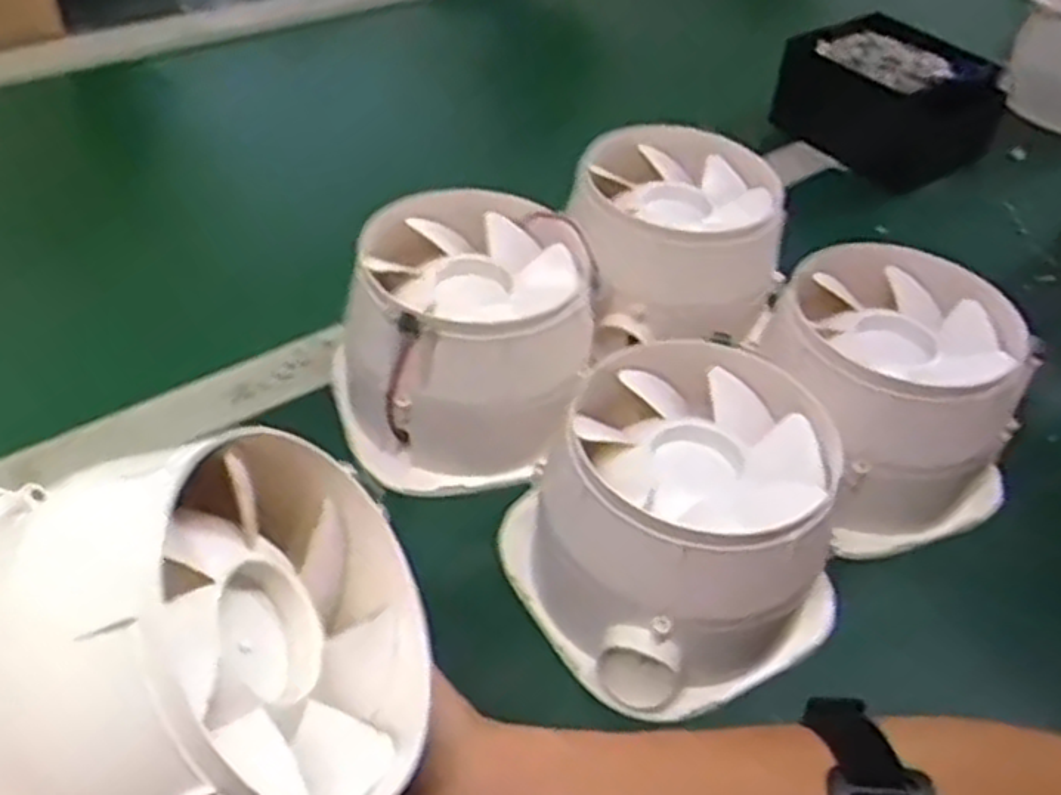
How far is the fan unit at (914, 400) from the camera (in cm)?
53.4
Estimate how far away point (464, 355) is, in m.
0.475
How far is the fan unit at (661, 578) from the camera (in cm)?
45.3
